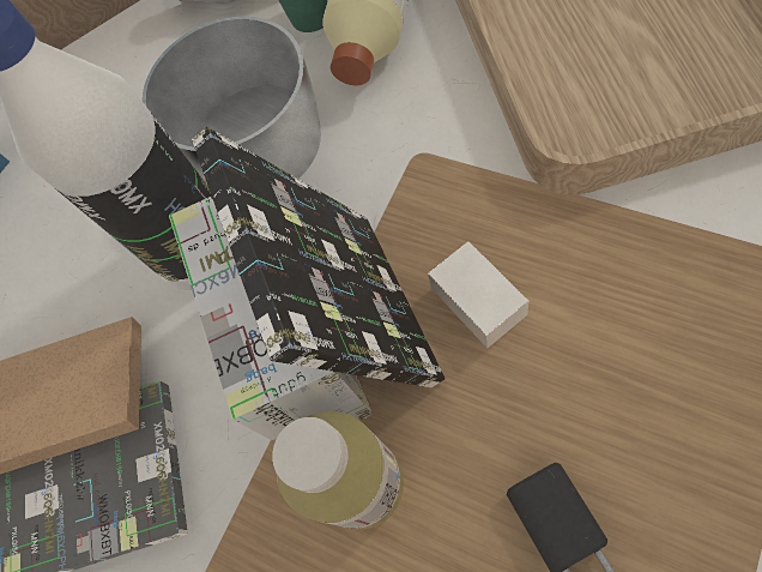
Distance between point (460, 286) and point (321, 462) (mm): 155 millimeters
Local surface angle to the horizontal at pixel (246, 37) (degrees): 87°
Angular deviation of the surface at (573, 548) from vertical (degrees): 90°
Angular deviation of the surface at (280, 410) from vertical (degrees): 0°
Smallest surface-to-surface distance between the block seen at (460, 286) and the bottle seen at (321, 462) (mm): 85 millimeters
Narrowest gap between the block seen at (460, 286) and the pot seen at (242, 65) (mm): 130 millimeters
